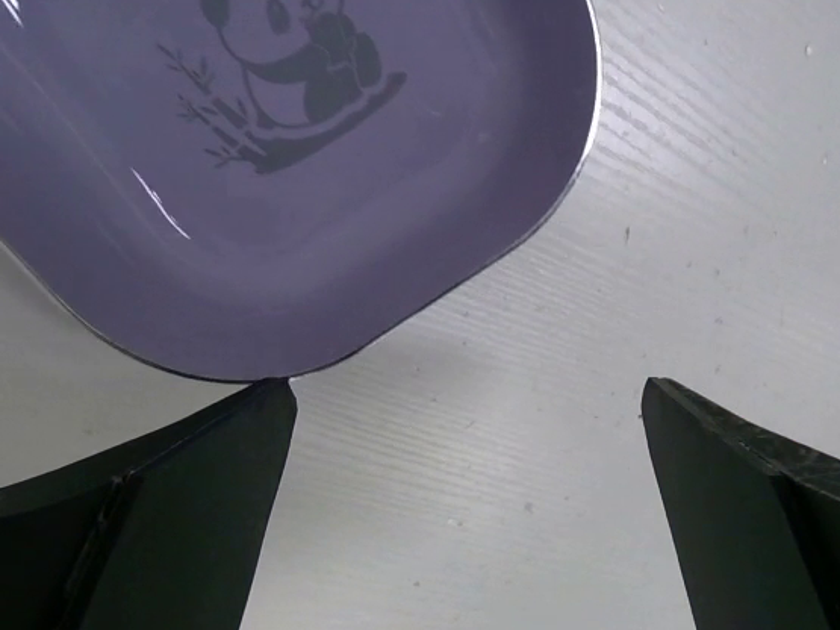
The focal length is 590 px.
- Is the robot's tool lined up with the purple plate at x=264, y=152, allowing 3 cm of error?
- no
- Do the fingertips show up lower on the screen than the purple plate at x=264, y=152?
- yes
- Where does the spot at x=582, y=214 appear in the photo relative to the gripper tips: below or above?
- above
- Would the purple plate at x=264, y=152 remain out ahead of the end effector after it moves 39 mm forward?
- yes
